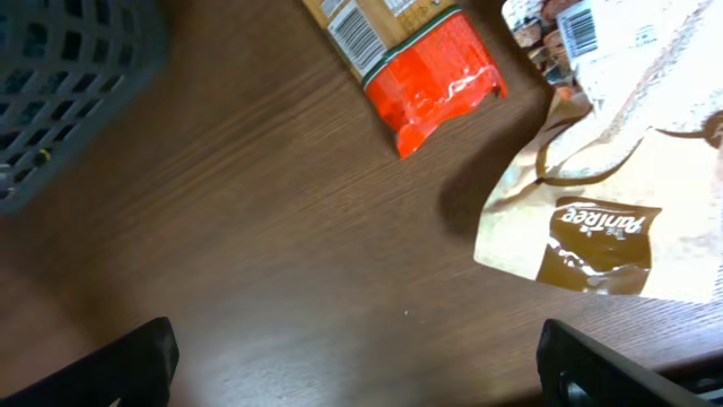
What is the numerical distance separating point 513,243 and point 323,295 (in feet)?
0.575

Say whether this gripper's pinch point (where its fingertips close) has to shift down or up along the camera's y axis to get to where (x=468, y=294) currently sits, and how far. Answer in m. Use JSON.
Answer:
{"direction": "down", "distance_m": 0.041}

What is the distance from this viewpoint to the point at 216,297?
14.79 inches

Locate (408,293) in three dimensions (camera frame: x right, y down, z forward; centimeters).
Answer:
(4.3, 7.8, 31.9)

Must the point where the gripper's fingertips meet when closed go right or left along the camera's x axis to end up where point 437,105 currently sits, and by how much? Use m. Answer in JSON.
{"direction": "right", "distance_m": 0.055}

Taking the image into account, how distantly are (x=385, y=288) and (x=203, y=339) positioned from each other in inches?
8.46

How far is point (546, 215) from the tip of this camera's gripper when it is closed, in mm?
196

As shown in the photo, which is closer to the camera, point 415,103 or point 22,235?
point 415,103

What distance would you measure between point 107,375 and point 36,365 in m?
0.586

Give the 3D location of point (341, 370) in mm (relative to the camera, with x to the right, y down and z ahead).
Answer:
(-16, 162, 354)

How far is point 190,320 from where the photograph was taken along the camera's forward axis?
0.392 m

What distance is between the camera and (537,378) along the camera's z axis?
30.5 centimetres

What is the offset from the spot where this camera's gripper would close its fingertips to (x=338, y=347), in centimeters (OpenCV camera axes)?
(-1.9, 10.3, 25.5)

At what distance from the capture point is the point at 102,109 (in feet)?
1.049

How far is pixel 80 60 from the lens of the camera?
246mm

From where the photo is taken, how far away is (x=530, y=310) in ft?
0.966

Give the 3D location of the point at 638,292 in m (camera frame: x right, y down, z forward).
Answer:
(0.190, 0.061, 0.246)

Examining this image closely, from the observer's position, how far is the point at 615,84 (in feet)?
0.717

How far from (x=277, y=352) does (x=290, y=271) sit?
92 millimetres

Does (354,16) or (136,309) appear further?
(136,309)

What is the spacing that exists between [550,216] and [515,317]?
4.00 inches

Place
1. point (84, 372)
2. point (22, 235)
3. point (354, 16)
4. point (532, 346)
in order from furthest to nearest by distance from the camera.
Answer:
1. point (22, 235)
2. point (532, 346)
3. point (354, 16)
4. point (84, 372)

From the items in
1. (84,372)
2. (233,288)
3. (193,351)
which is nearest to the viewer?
(84,372)

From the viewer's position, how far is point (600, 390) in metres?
0.072

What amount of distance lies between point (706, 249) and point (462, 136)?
17.5cm

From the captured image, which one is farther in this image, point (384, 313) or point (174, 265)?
point (174, 265)

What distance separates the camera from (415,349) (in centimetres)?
32.9
